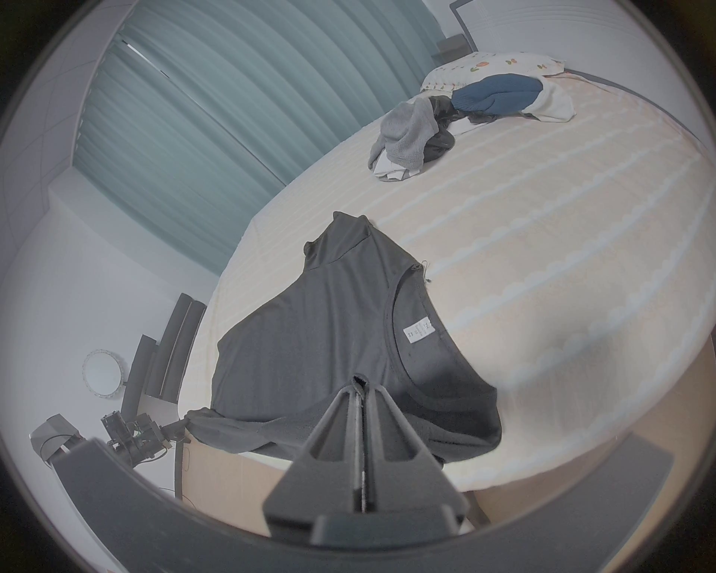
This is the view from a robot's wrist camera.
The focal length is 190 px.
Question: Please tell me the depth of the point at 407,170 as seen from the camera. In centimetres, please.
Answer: That's 37.7 cm.

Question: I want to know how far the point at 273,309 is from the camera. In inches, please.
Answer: 16.6 in.

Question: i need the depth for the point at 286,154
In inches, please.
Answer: 50.0 in from the camera.

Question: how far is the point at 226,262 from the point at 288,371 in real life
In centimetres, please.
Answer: 241.4 cm or so.

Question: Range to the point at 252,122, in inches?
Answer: Around 41.2 in.

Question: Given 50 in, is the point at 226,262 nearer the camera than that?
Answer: nope

